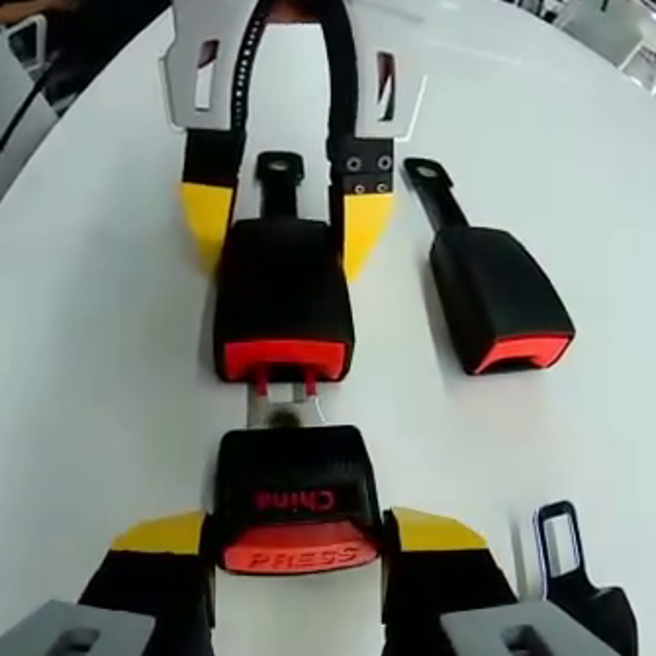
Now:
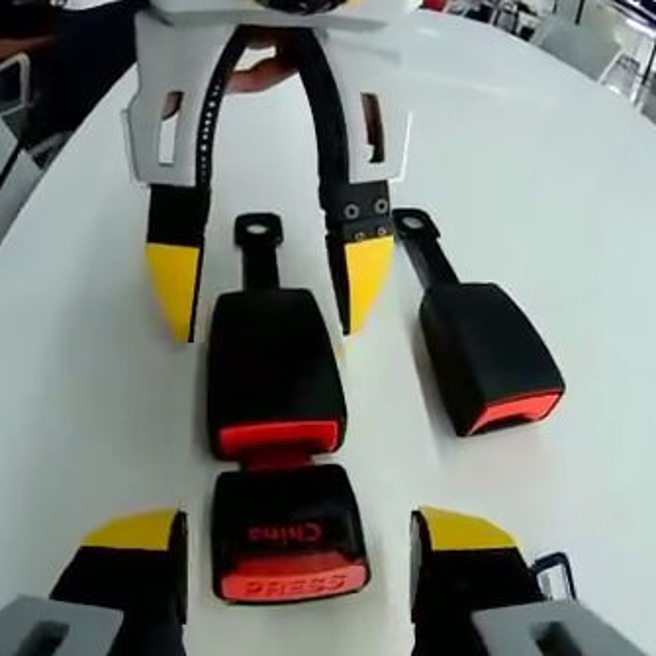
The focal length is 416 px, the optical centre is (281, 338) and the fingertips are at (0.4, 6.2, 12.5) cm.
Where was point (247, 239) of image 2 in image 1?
[268, 175]
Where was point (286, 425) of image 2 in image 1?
[293, 343]
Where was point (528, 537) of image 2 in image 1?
[531, 487]
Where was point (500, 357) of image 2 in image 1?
[510, 295]
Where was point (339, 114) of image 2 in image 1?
[354, 70]
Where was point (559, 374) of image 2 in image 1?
[569, 319]
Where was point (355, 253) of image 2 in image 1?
[354, 205]
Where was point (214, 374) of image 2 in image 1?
[223, 292]
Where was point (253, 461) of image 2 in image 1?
[259, 384]
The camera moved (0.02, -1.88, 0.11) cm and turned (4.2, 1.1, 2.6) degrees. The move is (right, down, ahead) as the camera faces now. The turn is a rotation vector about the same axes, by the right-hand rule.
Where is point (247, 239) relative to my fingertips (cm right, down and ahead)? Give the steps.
Match in image 1: (268, 175)
Lens distortion: too large to triangulate
Depth ≈ 22.5 cm
Right of the camera ≈ -1.9 cm
Down from the camera ≈ -5.5 cm
Offset = (right, down, depth) − fingertips = (-1.9, -5.5, 22.5) − (0.4, 6.2, 12.5) = (-2.3, -11.7, 10.0) cm
Would the fingertips close on that exact spot? no
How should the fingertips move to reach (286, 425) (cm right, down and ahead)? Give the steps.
Match in image 1: (293, 343)
Lens distortion: small
With the camera's turn undone = (293, 343) rotated by (-4.2, -1.1, -2.6) degrees = (286, 373)
Parallax in y = 373 − 425 = -52 px
Pixels from centre = 373 − 338 = 35 px
Depth = (focal length × move down − pixels from centre × move ahead) / parallax = (416 × (-1.88) − 35 × 0.11) / (-52) = (-782.08 − 3.85) / (-52) = -785.93 / (-52) = 15.1 cm
Right of the camera = (x − centre x) × depth / focal length = (286 − 281) × 15.1 / 416 = 0.2 cm
Down from the camera = (y − centre y) × depth / focal length = (425 − 338) × 15.1 / 416 = 3.2 cm
Offset = (right, down, depth) − fingertips = (0.2, 3.2, 15.1) − (0.4, 6.2, 12.5) = (-0.2, -3.0, 2.6) cm
Would the fingertips close on that exact spot? no
